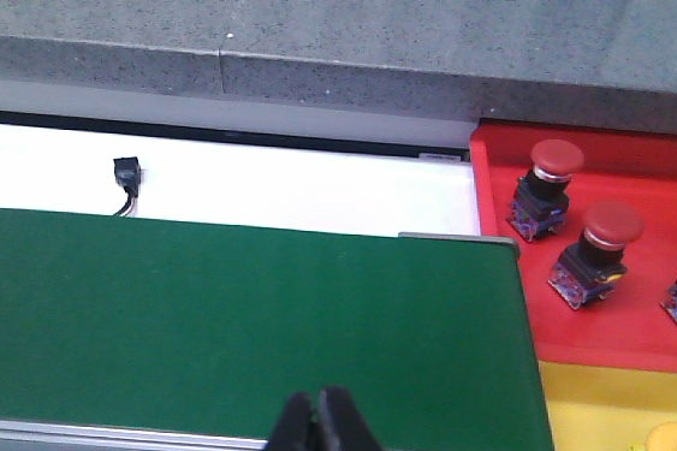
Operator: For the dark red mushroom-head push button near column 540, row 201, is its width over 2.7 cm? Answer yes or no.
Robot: Yes
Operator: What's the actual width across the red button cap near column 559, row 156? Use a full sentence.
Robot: The real-world width of the red button cap near column 559, row 156 is close to 3.6 cm.
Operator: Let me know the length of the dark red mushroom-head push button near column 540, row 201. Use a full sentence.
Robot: The real-world length of the dark red mushroom-head push button near column 540, row 201 comes to approximately 8.1 cm.
